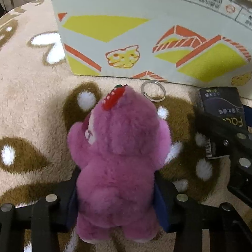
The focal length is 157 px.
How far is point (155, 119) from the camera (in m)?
0.093
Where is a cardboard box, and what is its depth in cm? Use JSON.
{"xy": [144, 26], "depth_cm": 8.7}
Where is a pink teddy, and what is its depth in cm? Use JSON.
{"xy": [119, 165], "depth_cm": 8.9}
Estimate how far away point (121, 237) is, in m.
0.107
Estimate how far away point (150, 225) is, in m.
0.087
